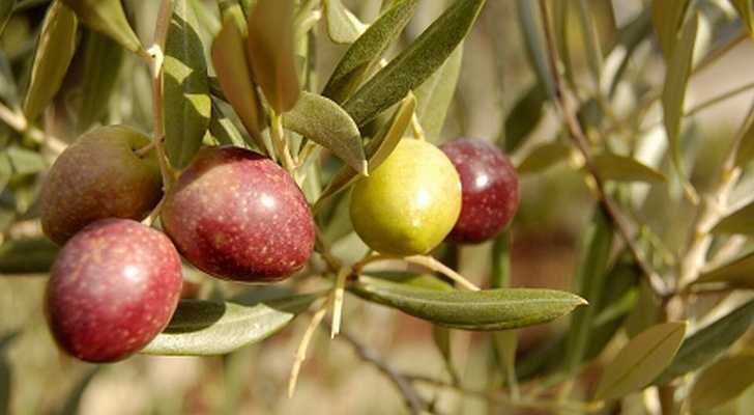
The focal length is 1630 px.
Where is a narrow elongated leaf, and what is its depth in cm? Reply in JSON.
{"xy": [470, 304], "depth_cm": 26.9}
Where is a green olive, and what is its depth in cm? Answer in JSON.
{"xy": [407, 200], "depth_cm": 25.7}
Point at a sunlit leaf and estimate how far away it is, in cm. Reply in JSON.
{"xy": [641, 360], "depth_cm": 29.9}
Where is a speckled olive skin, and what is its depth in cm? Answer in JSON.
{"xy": [239, 217], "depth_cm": 23.5}
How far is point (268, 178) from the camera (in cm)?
23.8
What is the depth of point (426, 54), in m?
0.26
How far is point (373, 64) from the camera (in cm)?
26.5
